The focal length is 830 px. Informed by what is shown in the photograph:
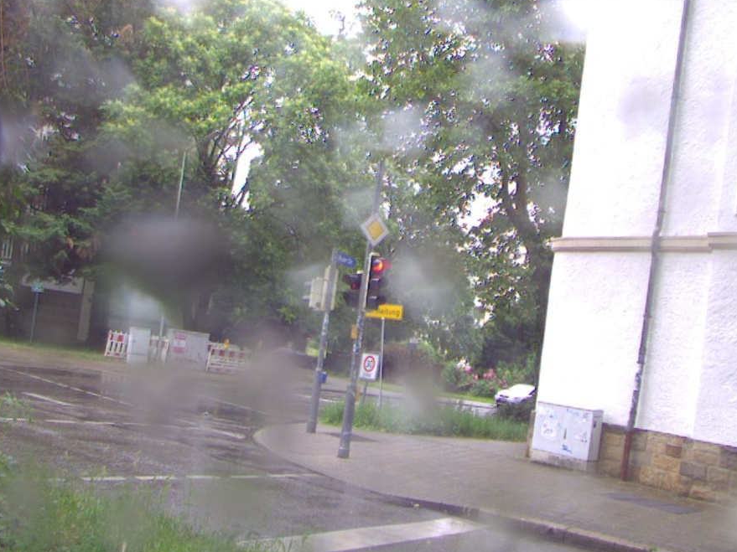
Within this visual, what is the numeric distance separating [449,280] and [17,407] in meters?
16.4

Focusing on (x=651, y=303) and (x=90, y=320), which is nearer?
(x=651, y=303)

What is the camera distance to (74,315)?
158 feet

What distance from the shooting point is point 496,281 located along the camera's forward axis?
21841mm

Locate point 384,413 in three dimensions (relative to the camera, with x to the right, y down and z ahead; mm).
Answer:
(356, 2989, 18478)

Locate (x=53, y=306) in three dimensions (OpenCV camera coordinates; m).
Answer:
(-18.35, 1.78, 47.80)

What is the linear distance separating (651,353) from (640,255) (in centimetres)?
160

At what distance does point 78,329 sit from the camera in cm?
4803

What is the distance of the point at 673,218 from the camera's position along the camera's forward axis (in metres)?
13.6

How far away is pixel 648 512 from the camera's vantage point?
1050cm

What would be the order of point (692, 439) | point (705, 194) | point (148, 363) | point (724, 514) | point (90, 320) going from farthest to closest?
point (90, 320)
point (148, 363)
point (705, 194)
point (692, 439)
point (724, 514)

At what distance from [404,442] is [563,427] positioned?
3173 millimetres

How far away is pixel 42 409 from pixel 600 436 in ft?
30.5

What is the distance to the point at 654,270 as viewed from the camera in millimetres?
13543

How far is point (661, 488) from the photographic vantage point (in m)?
12.8

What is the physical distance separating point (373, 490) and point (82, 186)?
85.7 feet

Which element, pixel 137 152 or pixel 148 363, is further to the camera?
pixel 137 152

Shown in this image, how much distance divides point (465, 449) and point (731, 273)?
5599 millimetres

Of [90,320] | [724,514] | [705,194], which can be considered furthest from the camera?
[90,320]

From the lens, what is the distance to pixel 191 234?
34.5 m

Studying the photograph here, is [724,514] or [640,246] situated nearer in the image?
[724,514]

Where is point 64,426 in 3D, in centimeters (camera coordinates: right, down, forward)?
(-430, 206, 1150)

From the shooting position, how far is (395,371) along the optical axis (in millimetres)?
54766
